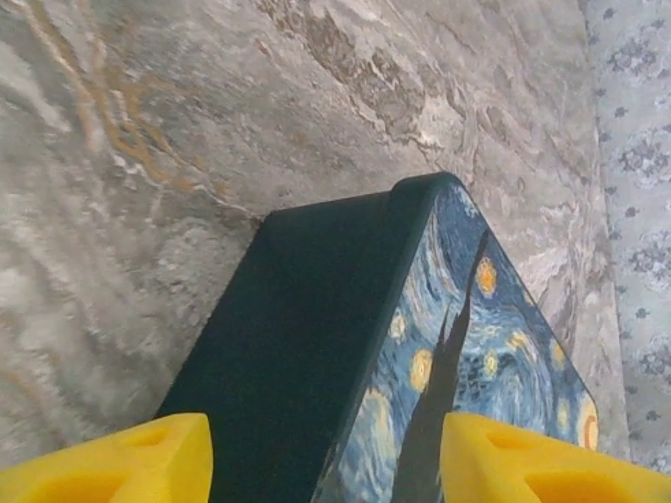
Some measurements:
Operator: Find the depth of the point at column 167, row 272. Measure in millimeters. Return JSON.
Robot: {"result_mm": 171}
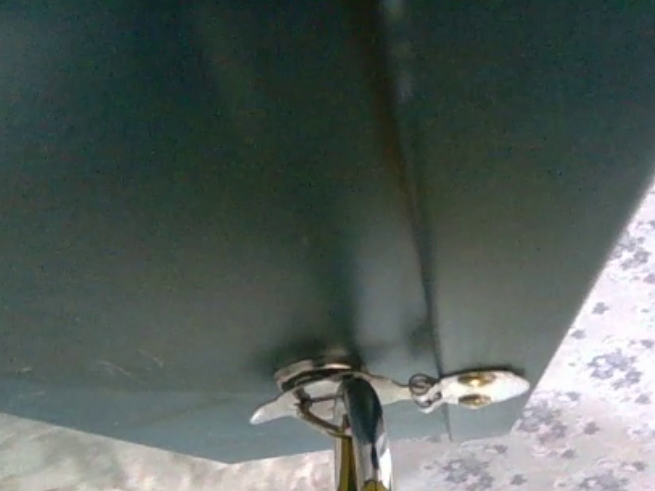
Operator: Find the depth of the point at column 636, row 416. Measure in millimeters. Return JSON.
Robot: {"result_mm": 573}
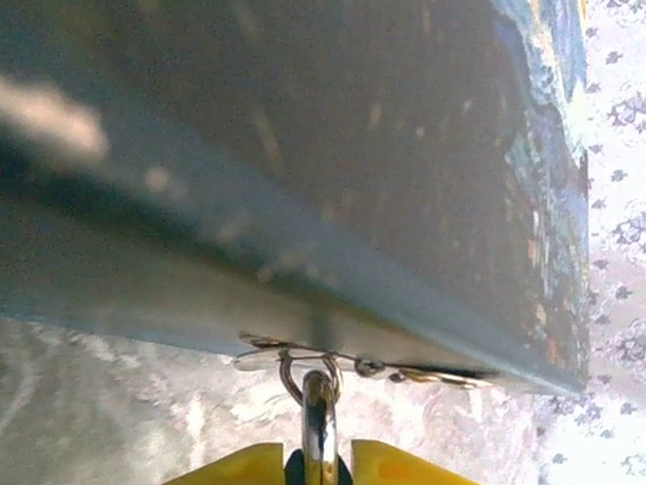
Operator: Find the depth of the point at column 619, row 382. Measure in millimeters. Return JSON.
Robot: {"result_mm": 565}
